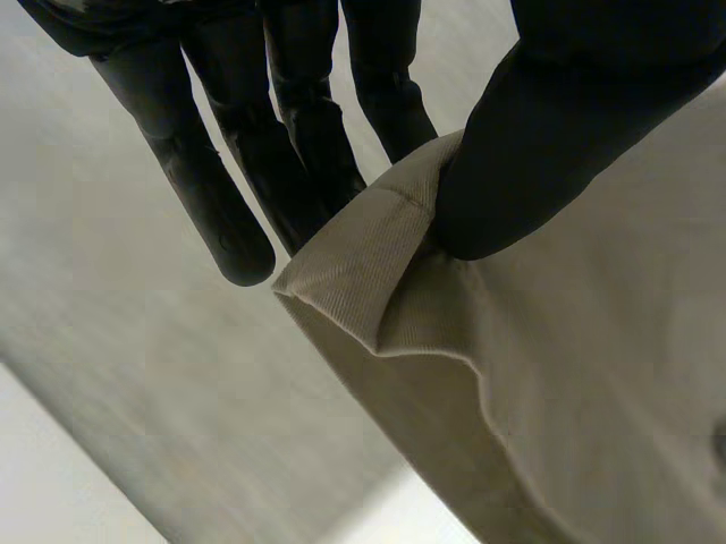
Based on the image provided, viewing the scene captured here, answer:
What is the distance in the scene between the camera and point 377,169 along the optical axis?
792 mm

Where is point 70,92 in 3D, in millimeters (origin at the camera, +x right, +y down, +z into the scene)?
(-481, -301, 723)

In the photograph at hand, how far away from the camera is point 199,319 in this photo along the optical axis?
73.7 centimetres

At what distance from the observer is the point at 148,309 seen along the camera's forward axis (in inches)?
28.59

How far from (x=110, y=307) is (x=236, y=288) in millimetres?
202

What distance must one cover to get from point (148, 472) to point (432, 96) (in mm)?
806

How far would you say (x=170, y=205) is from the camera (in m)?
0.733

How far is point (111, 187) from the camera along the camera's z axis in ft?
2.367

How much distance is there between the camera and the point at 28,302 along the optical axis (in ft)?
2.296

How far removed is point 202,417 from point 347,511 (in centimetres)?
29.6

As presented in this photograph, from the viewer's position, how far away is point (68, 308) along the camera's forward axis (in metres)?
0.708

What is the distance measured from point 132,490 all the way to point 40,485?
15.6cm

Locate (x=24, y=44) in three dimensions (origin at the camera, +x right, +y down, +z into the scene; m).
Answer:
(-0.551, -0.376, 0.718)

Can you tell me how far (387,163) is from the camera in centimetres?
79.5

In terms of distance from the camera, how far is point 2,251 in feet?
2.287

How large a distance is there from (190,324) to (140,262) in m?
0.130

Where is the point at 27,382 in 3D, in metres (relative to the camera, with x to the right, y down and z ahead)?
(-0.530, 0.168, 0.695)

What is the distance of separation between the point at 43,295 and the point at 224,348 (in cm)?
29.4
